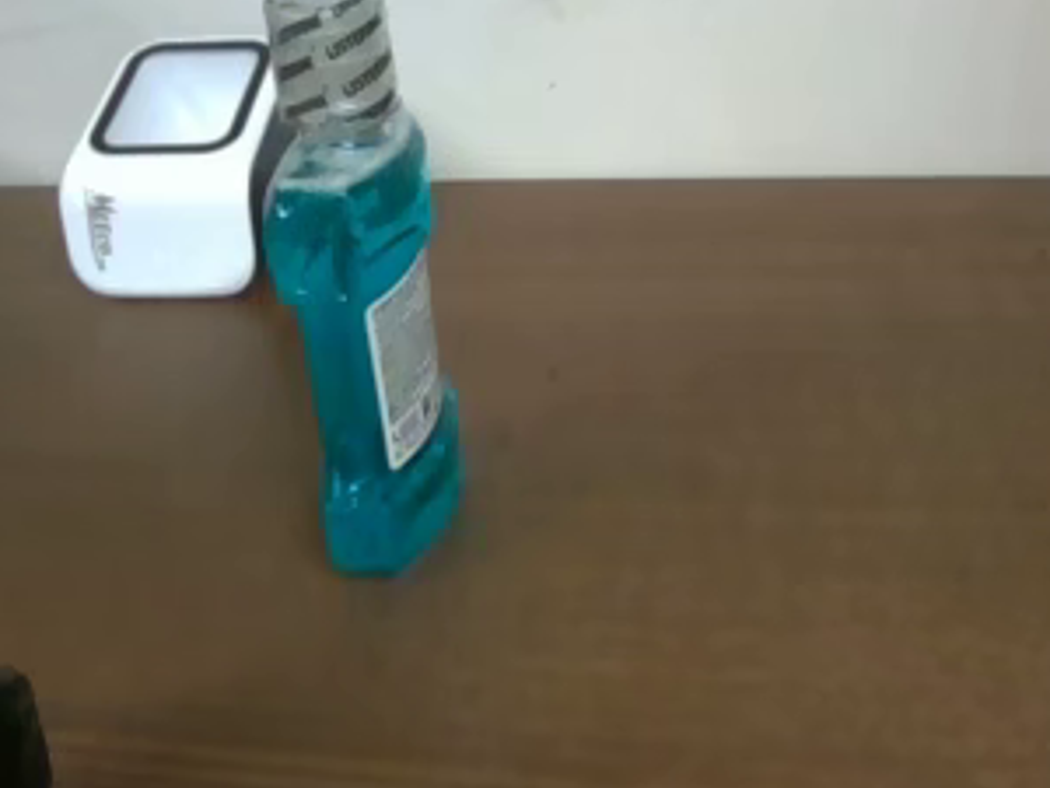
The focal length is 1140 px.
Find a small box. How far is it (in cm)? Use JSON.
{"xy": [166, 176], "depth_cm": 50.8}
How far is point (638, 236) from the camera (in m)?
0.569
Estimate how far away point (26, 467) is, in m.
0.423
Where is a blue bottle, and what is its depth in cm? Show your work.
Position in the image: (355, 211)
Endpoints: (279, 286), (425, 269)
Size in pixels = sqrt((425 - 279)^2 + (286 - 269)^2) = 147 px
True size: about 4.1 cm
Depth = focal length * true size / size in pixels = 1140 * 4.1 / 147 = 31.8 cm
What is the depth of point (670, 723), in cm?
30.4
